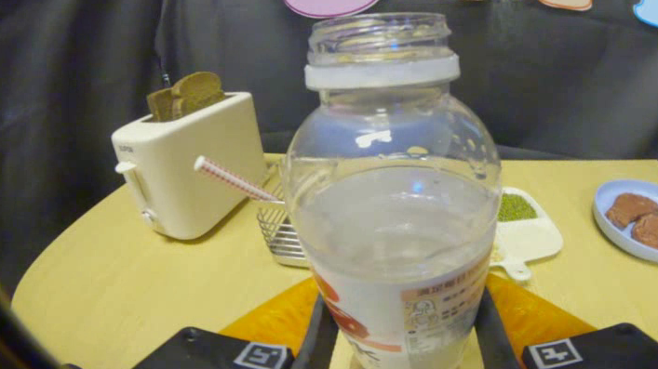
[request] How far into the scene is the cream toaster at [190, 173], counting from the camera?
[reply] 34.5 cm
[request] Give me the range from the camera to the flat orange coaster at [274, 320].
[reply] 10.7 cm
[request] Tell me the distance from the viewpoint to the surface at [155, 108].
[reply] 35.9 cm
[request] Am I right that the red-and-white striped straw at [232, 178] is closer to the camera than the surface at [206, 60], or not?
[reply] Yes
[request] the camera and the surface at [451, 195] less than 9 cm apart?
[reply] Yes
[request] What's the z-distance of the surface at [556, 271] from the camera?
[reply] 24.0 cm
